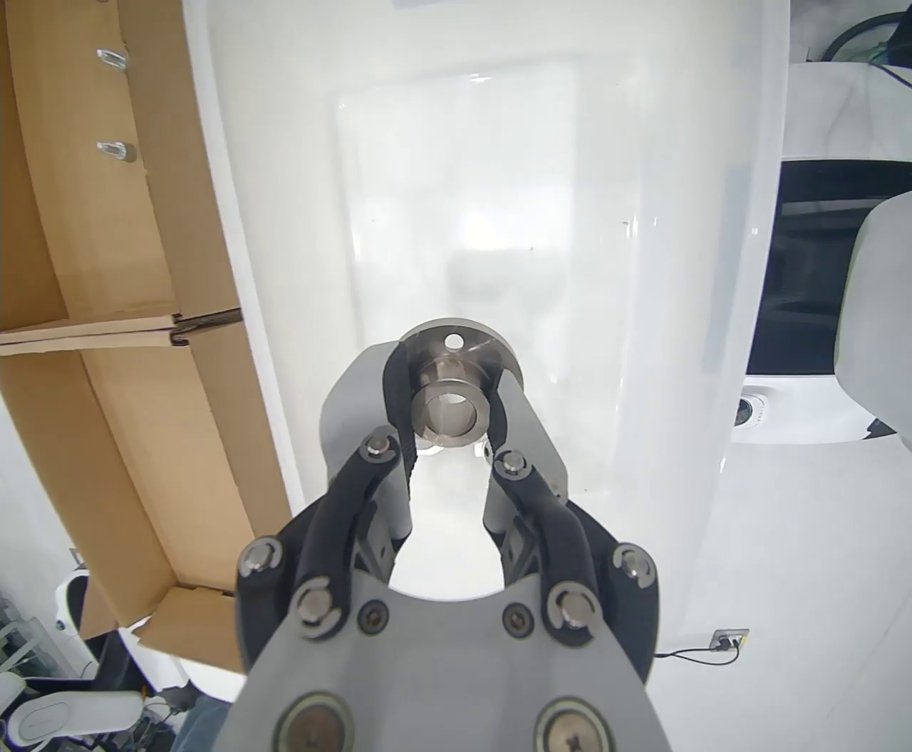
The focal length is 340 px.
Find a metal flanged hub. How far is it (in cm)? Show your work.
Position in the image: (457, 359)
Edge pixels: (456, 319), (473, 442)
Apparent size = sqrt((473 - 456)**2 + (442 - 319)**2) = 124 px
Physical size ~ 4.8 cm
Depth = focal length * physical size / apparent size = 340 * 4.8 / 124 = 13.2 cm
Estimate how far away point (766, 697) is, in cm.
116.8
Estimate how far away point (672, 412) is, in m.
0.221
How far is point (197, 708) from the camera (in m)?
1.424
